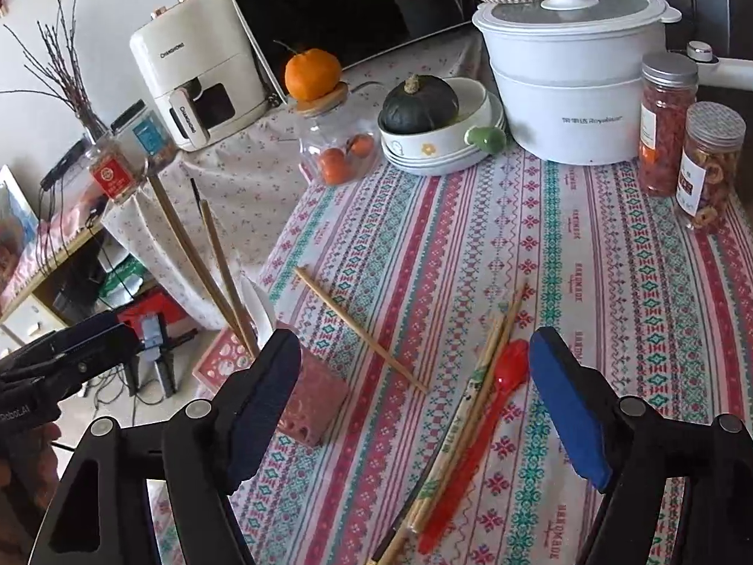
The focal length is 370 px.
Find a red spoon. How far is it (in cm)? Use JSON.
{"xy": [482, 439], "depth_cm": 24.6}
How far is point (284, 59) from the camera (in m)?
0.53
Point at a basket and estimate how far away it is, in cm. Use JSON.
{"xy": [317, 396], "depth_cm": 27.7}
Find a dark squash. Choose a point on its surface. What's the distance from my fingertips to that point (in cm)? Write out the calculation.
Where the fingertips would meet: at (419, 338), depth ≈ 12.9 cm
Dark squash: at (420, 107), depth ≈ 43.6 cm
Ahead = object depth - fingertip depth = 43.6 - 12.9 = 30.7 cm
Right of the fingertips ≈ 0.4 cm
Down from the fingertips ≈ -19.4 cm
Distance = √(ahead² + right² + down²) = √(30.7² + 0.4² + (-19.4)²) = 36.3 cm
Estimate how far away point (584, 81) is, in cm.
31.5
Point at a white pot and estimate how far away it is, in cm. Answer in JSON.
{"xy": [570, 101], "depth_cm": 33.9}
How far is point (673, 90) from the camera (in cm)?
25.4
